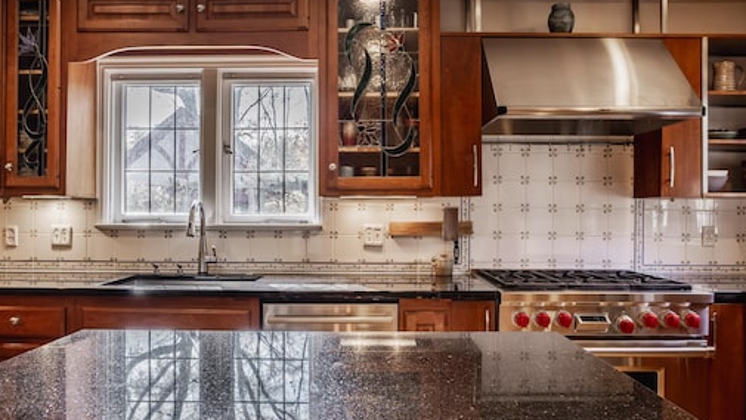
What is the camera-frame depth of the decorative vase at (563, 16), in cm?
295.9
